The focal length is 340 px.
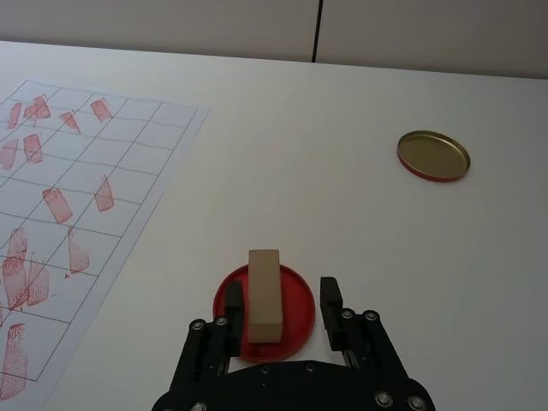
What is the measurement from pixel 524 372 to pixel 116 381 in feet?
0.810

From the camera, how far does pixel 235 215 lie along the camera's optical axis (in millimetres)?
273

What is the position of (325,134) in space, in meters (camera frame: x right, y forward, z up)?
(0.053, 0.334, 0.071)

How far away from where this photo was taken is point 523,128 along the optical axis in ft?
1.154

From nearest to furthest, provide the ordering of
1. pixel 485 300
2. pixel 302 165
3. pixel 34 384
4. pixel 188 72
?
pixel 34 384
pixel 485 300
pixel 302 165
pixel 188 72

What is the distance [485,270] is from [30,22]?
0.543 meters

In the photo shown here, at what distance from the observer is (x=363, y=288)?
0.781 feet

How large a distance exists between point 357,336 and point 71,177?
0.870 ft

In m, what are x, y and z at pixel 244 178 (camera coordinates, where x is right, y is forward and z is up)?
(-0.024, 0.296, 0.024)

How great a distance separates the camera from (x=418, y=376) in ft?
0.664

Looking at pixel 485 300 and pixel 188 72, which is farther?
pixel 188 72

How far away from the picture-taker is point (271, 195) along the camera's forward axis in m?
0.286

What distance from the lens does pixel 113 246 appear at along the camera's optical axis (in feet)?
0.823

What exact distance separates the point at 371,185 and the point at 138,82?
0.274 metres

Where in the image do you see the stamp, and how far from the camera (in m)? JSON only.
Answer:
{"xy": [265, 295], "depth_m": 0.193}

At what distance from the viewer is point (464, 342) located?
0.710ft

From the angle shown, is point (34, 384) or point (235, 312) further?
point (34, 384)

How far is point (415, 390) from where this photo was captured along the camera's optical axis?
0.371 feet
